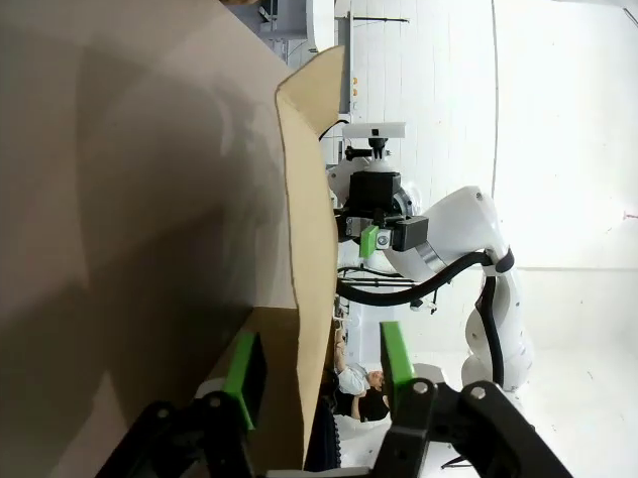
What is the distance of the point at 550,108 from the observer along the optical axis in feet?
11.031

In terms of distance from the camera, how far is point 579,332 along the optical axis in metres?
4.288

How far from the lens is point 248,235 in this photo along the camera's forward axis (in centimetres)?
34.5

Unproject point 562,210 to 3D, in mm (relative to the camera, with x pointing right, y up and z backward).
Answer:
(2939, 358, -3739)

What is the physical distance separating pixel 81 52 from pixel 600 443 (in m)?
5.001

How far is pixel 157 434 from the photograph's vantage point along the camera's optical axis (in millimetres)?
88

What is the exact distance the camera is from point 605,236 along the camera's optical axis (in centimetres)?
377.8

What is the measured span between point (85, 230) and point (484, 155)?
4097mm

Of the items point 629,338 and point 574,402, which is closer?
point 574,402

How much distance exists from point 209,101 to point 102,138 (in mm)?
117

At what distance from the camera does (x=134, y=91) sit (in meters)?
0.145

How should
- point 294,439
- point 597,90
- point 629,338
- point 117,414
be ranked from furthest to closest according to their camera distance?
point 629,338 > point 597,90 > point 294,439 > point 117,414

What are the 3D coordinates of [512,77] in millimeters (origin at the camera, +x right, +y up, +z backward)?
(2082, 1753, -3308)

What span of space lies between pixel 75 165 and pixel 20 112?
0.111 ft

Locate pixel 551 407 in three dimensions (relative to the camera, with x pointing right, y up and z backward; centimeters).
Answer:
(283.9, -204.5, -349.3)

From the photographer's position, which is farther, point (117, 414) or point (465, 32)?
point (465, 32)

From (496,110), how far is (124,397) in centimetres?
413.5

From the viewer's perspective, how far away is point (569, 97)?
10.731 ft

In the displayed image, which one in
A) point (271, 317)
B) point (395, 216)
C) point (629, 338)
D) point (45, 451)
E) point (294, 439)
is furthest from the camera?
point (629, 338)

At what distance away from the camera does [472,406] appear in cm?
9.5

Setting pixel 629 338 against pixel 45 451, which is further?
pixel 629 338

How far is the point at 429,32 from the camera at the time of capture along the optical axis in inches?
128.00

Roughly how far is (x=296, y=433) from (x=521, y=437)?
145 millimetres
